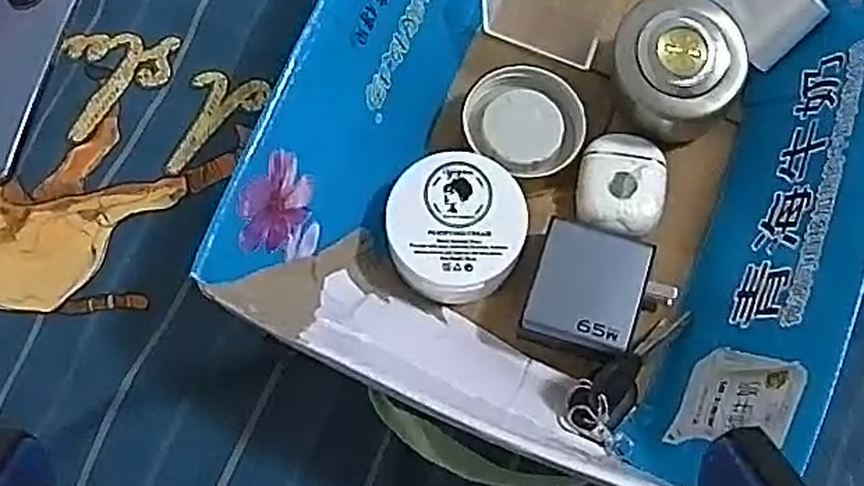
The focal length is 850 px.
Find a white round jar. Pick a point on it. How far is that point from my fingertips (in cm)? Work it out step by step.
Where the fingertips would meet: at (373, 400), depth ≈ 13.1 cm
White round jar: at (456, 226), depth ≈ 39.7 cm
Ahead = object depth − fingertip depth = 39.7 − 13.1 = 26.6 cm
Right of the fingertips ≈ 3.8 cm
Down from the fingertips ≈ -1.3 cm
Distance = √(ahead² + right² + down²) = √(26.6² + 3.8² + (-1.3)²) = 26.9 cm
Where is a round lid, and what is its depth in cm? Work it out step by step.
Position in the image: (523, 117)
Edges: (472, 84), (577, 151)
Size in the image = √((577 − 472)² + (151 − 84)²) = 125 px
Actual size ≈ 6.5 cm
Depth = focal length × actual size ÷ size in the image = 850 × 6.5 ÷ 125 = 44.2 cm
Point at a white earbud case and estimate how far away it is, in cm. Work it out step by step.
Position in the image: (623, 184)
Edges: (577, 175), (667, 193)
Size in the image = √((667 − 577)² + (193 − 175)²) = 92 px
Actual size ≈ 4.7 cm
Depth = focal length × actual size ÷ size in the image = 850 × 4.7 ÷ 92 = 43.4 cm
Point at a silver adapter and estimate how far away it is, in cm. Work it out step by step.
Position in the image: (587, 286)
Edges: (571, 345), (604, 230)
Size in the image = √((604 − 571)² + (345 − 230)²) = 120 px
Actual size ≈ 5.7 cm
Depth = focal length × actual size ÷ size in the image = 850 × 5.7 ÷ 120 = 40.4 cm
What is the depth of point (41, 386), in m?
0.42
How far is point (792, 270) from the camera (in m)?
0.34
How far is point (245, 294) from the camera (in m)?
0.35
